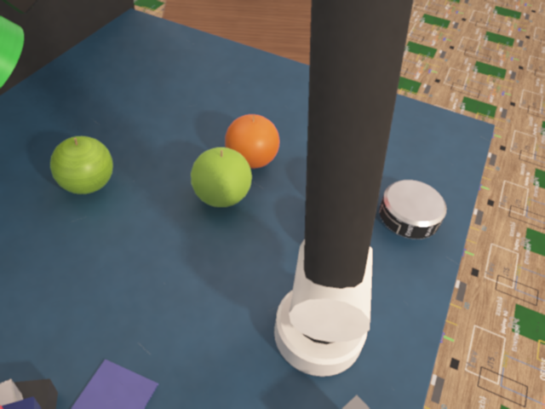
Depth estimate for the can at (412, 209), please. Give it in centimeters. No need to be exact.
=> about 67 cm
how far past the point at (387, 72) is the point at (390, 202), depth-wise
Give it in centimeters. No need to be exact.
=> about 38 cm
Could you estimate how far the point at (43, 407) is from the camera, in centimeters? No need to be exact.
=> about 47 cm
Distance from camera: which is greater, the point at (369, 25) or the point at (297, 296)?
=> the point at (297, 296)
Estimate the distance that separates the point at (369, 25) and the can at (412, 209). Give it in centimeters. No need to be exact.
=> about 43 cm
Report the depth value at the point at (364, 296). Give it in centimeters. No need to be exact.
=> about 47 cm
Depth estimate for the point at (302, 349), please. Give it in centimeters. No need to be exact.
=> about 52 cm
